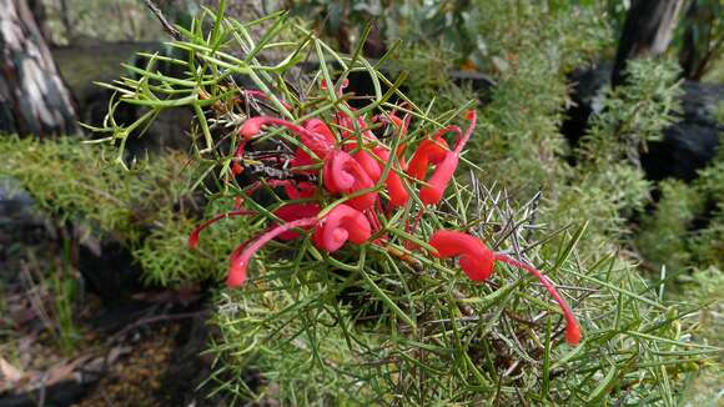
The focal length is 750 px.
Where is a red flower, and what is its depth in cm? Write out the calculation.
Pixel: (486, 264)
Endpoints: (435, 232), (579, 327)
Size in pixels = √((579 - 435)² + (327 - 232)²) = 173 px
Physical size ≈ 4.5 cm
Depth = focal length · physical size / size in pixels = 750 · 4.5 / 173 = 19.5 cm
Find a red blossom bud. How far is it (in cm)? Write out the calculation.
Pixel: (446, 167)
Endpoints: (425, 204), (476, 114)
Size in pixels = √((476 - 425)² + (204 - 114)²) = 103 px
Physical size ≈ 2.8 cm
Depth = focal length · physical size / size in pixels = 750 · 2.8 / 103 = 20.4 cm
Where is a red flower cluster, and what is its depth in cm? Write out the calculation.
Pixel: (365, 192)
Endpoints: (234, 166), (567, 305)
Size in pixels = √((567 - 234)² + (305 - 166)²) = 361 px
Physical size ≈ 9.4 cm
Depth = focal length · physical size / size in pixels = 750 · 9.4 / 361 = 19.5 cm
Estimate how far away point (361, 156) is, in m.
0.197
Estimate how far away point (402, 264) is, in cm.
21.7
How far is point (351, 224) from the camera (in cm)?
19.2
